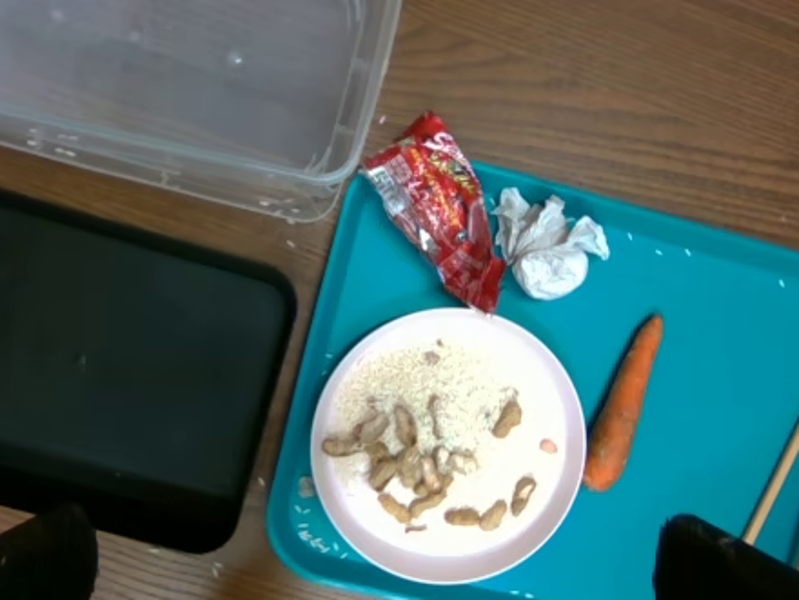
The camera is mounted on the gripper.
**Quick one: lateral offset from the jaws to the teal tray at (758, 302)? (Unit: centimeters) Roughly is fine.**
Roughly 28 centimeters to the right.

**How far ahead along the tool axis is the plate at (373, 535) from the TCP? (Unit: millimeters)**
229 millimeters or so.

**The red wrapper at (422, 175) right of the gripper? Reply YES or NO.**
YES

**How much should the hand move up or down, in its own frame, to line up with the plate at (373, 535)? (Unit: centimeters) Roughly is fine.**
The up/down move of the end effector in its own frame that lines it up with the plate at (373, 535) is 23 centimeters down.

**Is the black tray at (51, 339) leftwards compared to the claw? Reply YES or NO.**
YES

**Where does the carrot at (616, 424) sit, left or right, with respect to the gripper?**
Easy: right.

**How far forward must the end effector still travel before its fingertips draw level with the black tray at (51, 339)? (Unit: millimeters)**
Estimated 280 millimeters.

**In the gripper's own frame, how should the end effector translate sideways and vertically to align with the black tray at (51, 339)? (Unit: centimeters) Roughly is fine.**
You'd move 22 centimeters to the left and 11 centimeters down.

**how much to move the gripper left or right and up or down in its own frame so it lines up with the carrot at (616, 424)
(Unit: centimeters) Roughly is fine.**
The alignment correction needed for the carrot at (616, 424) in the tool frame is 16 centimeters to the right and 16 centimeters down.

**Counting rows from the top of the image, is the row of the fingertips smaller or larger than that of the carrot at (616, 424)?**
The row number is larger for the fingertips.

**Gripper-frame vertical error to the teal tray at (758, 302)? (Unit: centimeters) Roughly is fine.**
The gripper's vertical error to the teal tray at (758, 302), expressed in its own frame, is 10 centimeters down.

